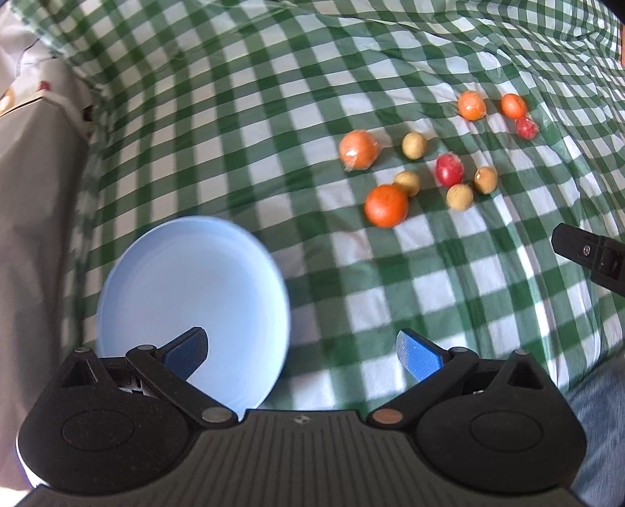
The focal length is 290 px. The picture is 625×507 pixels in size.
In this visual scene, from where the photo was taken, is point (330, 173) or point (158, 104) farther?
point (158, 104)

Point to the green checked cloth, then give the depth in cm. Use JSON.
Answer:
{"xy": [390, 293], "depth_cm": 23.9}

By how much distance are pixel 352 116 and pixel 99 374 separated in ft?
1.084

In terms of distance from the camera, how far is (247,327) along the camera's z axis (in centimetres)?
23.6

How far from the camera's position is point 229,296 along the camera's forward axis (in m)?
0.248

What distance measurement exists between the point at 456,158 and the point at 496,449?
0.881ft

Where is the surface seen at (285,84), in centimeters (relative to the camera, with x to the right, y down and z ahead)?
(-2.5, -23.1, 33.2)

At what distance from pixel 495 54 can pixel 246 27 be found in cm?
38.0

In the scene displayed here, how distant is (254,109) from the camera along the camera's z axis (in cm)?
32.5

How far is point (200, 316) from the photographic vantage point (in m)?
0.247

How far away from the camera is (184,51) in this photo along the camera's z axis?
0.344 meters

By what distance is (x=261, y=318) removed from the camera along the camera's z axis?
0.769 ft

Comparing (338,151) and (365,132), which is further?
(338,151)

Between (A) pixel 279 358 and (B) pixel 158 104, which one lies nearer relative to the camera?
(A) pixel 279 358

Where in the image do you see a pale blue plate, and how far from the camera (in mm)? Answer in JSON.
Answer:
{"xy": [187, 296], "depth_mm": 254}

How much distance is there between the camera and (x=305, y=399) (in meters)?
0.222

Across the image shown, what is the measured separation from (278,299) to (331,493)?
0.633 ft

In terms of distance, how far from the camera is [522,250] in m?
0.228

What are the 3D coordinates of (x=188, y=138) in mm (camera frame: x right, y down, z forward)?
(-147, -155, 326)
